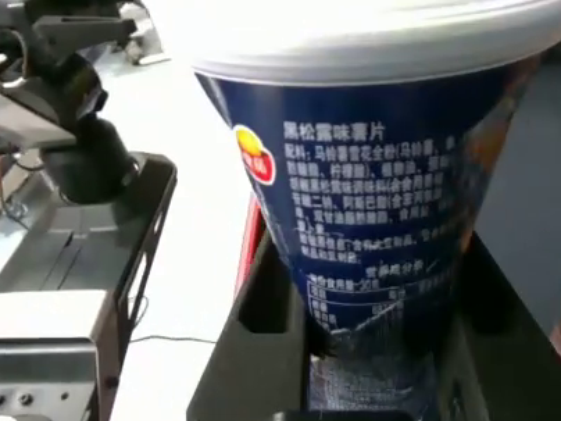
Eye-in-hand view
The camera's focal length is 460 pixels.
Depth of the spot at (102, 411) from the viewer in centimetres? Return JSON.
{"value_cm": 41.3}
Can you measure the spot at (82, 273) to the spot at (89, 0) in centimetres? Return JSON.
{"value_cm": 25.8}
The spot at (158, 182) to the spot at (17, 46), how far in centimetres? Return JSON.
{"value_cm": 19.5}
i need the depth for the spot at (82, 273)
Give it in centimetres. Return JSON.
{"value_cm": 47.7}
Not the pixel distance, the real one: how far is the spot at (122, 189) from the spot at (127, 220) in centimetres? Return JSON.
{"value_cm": 4.1}
